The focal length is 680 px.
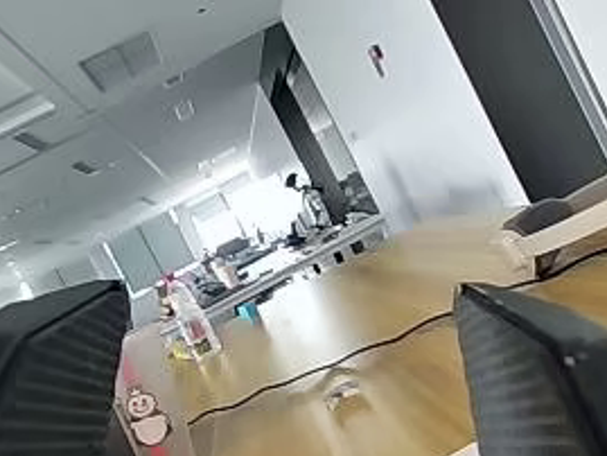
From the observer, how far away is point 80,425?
8.5cm

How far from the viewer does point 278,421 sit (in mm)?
797

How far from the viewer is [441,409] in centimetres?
58.5

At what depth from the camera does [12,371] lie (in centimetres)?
7.0

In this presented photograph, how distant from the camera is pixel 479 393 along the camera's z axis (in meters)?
0.095

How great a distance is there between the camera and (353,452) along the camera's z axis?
591mm

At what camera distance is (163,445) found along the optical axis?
0.726 metres
